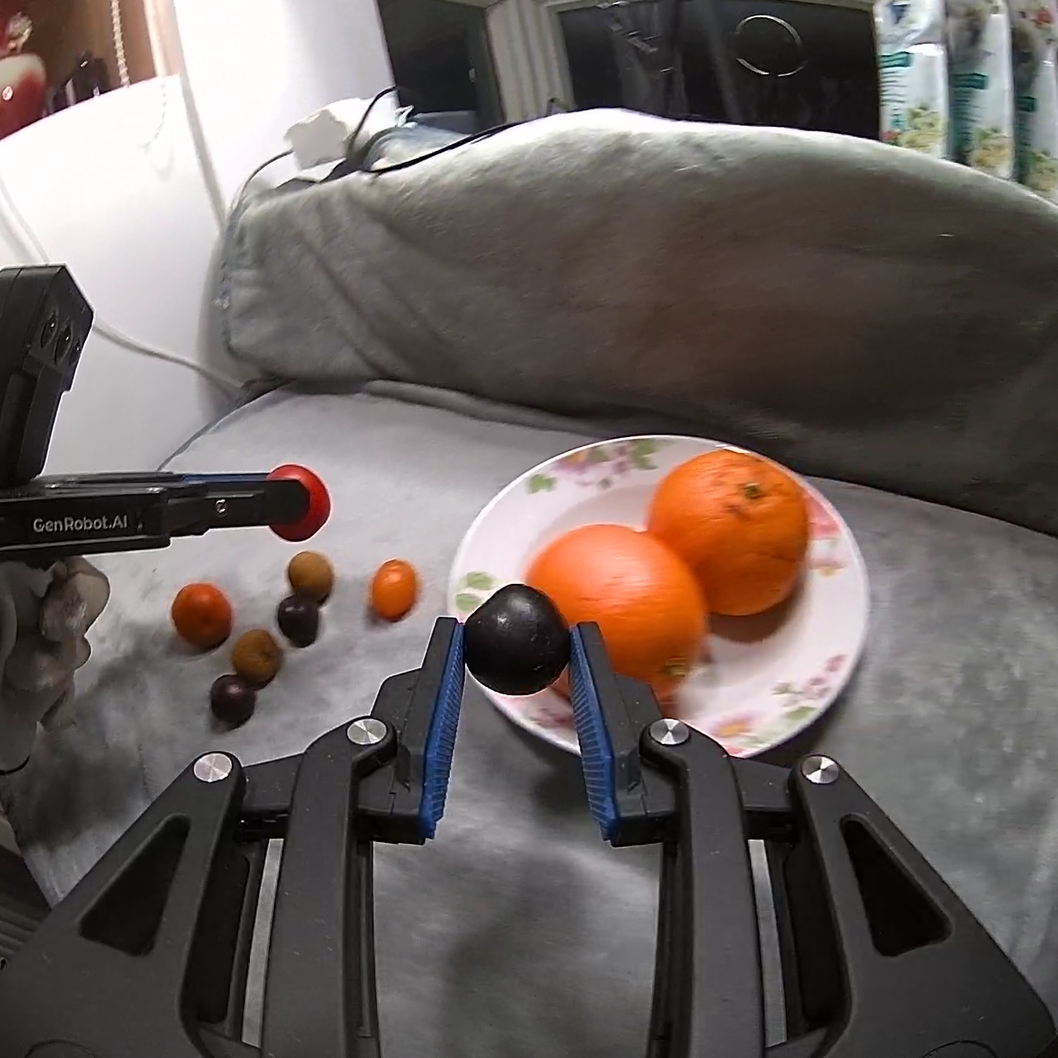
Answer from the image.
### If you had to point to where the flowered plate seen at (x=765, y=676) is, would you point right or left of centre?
right

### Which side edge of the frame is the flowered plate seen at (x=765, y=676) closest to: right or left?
right

